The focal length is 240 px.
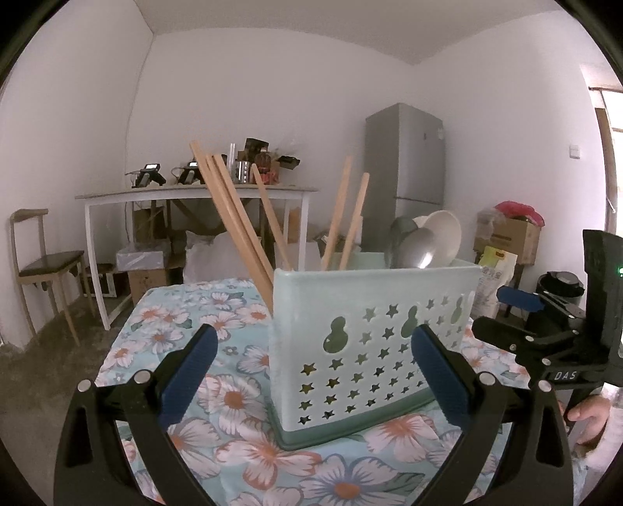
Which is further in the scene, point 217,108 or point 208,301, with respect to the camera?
point 217,108

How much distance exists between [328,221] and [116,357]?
2244 mm

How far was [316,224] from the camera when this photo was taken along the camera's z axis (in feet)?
7.63

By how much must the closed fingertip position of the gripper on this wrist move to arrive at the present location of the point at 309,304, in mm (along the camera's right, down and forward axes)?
(-1, -12, 5)

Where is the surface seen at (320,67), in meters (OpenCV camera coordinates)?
(0.080, -2.091, 1.931)

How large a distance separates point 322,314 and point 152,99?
2.76m

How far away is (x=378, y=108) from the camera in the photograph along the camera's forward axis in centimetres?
220.1

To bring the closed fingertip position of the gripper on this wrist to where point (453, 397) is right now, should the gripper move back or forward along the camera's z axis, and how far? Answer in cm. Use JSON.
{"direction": "back", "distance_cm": 6.7}

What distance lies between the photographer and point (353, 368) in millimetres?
161

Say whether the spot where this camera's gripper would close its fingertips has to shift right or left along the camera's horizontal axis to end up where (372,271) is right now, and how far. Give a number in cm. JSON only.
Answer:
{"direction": "right", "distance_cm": 3.7}

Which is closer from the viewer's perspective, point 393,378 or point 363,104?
point 393,378

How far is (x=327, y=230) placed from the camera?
2308 mm

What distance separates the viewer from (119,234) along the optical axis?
174.3 centimetres

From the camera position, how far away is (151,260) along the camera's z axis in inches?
41.94

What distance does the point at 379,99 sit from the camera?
2.17 m

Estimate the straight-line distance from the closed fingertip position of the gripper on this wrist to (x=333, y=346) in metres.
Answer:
0.03

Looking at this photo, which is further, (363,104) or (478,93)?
(363,104)

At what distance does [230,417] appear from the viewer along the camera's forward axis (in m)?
0.18

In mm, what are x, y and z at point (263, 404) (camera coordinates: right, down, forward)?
(-48, 135, 199)

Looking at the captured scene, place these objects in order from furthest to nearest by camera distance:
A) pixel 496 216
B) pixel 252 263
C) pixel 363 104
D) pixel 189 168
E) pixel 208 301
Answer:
pixel 363 104
pixel 496 216
pixel 189 168
pixel 208 301
pixel 252 263

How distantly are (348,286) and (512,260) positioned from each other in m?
1.58

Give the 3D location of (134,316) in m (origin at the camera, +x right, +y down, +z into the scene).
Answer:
(-0.302, 0.089, 0.320)

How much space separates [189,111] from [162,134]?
0.34 meters

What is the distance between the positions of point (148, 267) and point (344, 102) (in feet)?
7.64

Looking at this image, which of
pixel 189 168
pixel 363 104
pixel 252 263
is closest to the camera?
pixel 252 263

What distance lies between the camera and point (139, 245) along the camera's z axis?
1.20 meters

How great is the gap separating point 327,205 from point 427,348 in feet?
7.61
